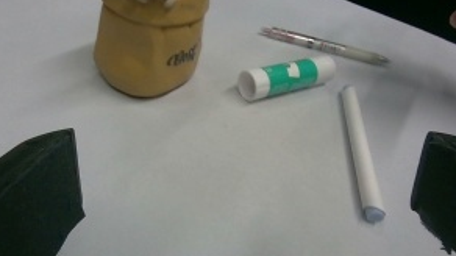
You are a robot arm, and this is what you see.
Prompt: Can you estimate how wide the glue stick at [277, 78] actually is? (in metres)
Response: 0.025m wide.

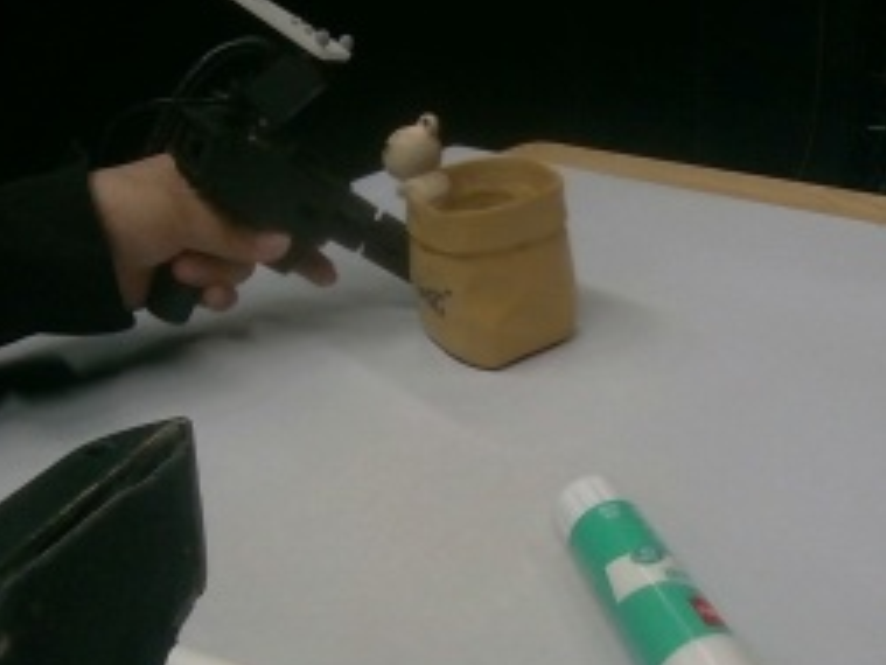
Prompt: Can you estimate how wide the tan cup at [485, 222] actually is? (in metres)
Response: 0.075m wide.

